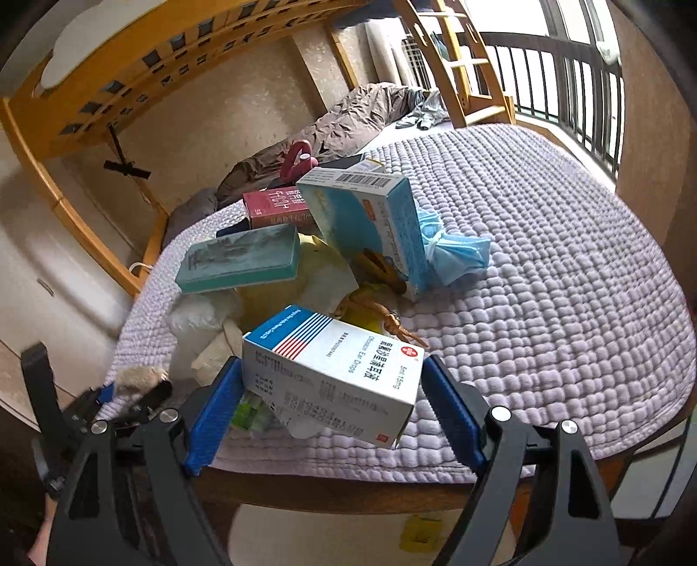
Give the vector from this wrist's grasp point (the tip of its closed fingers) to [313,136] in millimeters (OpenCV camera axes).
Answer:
(-151, -1105, 1446)

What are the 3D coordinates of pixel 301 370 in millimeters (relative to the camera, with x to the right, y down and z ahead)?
(-12, 26, 91)

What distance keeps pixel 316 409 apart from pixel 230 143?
237.7cm

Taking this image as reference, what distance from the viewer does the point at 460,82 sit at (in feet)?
3.456

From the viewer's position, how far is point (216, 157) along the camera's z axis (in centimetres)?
187.6

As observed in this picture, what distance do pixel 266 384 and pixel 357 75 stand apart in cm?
262.3

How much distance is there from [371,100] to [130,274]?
6.098ft

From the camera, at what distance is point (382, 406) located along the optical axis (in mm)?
84

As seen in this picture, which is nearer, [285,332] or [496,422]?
[496,422]

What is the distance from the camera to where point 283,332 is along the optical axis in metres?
0.105

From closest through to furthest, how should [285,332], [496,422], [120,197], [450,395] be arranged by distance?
[496,422], [450,395], [285,332], [120,197]

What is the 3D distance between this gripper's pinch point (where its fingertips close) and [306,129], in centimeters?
203.1

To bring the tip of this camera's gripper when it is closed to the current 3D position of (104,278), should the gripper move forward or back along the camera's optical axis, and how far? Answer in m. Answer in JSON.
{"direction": "forward", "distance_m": 1.108}

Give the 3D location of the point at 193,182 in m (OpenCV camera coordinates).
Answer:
(-1.186, -0.944, 1.876)

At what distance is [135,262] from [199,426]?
8.023 feet

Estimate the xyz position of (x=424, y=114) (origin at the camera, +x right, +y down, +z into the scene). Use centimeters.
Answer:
(54.9, -112.2, 132.4)

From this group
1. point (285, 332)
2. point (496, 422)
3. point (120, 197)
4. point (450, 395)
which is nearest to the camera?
point (496, 422)

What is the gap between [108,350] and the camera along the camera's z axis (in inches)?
40.86

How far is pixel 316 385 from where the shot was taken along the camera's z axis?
9.1 centimetres

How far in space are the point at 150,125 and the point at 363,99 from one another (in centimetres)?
166.1

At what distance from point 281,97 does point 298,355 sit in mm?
2503

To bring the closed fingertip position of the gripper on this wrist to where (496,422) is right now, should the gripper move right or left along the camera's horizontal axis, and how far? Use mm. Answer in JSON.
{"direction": "right", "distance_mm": 47}

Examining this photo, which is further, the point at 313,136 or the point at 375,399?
the point at 313,136

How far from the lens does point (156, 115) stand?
54.73 inches

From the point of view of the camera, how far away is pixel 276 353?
9.3 centimetres

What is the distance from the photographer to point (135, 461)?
5.2 centimetres

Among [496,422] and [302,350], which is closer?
[496,422]
